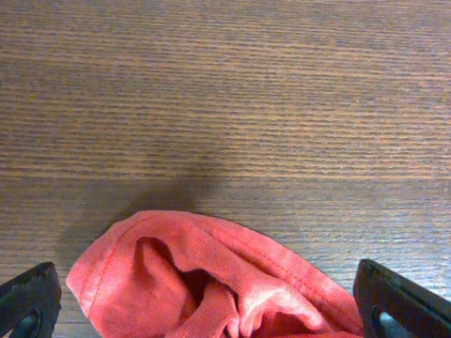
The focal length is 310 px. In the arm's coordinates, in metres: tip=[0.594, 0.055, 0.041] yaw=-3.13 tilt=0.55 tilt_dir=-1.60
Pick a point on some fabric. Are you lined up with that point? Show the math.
Fabric: at (182, 275)
Spot straight below the gripper: (205, 258)
Offset right in the picture ≈ -0.009 m
Offset up in the picture ≈ -0.009 m
Picture right, in the arm's axes = (cos(yaw), sin(yaw)) = (cos(-3.13), sin(-3.13)) = (-1.000, -0.012)
Picture up, in the arm's axes = (-sin(yaw), cos(yaw)) = (0.012, -1.000)
Move = offset right × picture right + offset up × picture up = -0.009 × (-1.000, -0.012) + (-0.009) × (0.012, -1.000) = (0.009, 0.009) m
New position = tip + move = (0.594, 0.055) + (0.009, 0.009) = (0.603, 0.064) m
Distance to move = √(0.009² + 0.009²) = 0.013 m
Lined up (within 0.02 m)? 0.013 < 0.02, so yes
